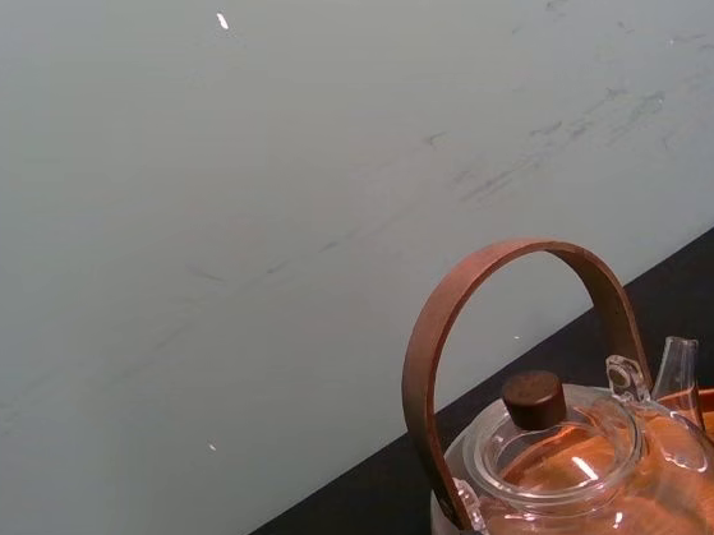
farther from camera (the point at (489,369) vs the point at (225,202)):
The point at (489,369)
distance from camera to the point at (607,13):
43.8 cm
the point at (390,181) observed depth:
42.1 cm
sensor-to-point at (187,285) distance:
39.8 cm
